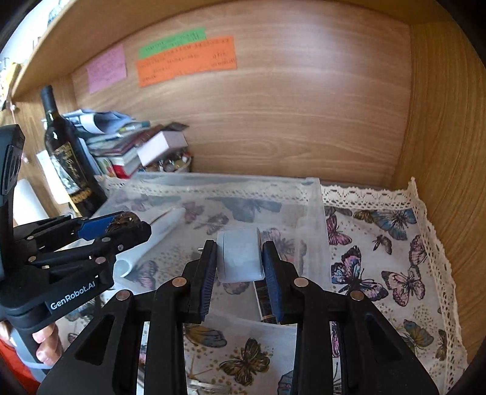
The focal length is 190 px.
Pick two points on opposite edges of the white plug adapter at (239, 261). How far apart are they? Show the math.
Actual size ≈ 3.4 cm
Edge pixels: (236, 228), (242, 281)
Apparent size = sqrt((242 - 236)^2 + (281 - 228)^2) = 53 px
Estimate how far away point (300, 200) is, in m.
0.278
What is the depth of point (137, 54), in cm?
24.6
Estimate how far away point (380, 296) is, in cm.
14.2
